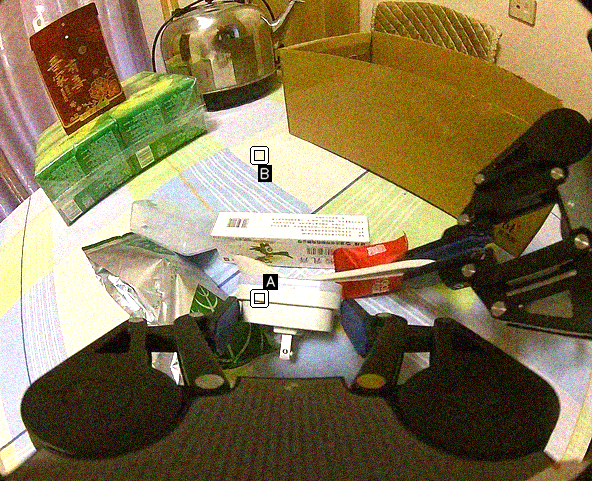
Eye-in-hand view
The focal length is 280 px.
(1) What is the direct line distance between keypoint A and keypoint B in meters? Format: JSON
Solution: {"value_m": 0.236}
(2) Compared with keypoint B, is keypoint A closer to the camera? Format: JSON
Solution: {"value": true}
